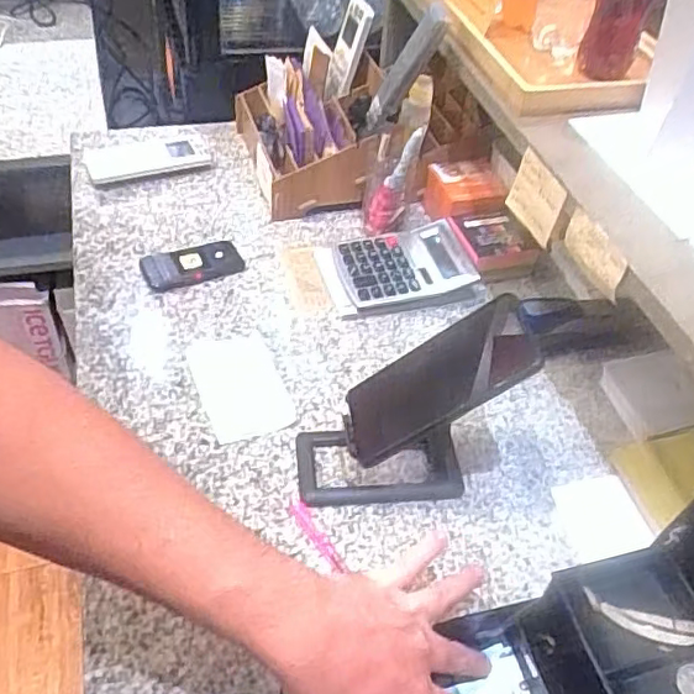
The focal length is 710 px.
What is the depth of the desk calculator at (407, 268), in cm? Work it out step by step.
Edge pixels: (326, 285), (467, 254)
Actual span: about 15.5 cm
Span in the image = sqrt((467 - 326)^2 + (285 - 254)^2) = 144 px
Depth = focal length * actual span / span in the image = 710 * 15.5 / 144 = 76.4 cm
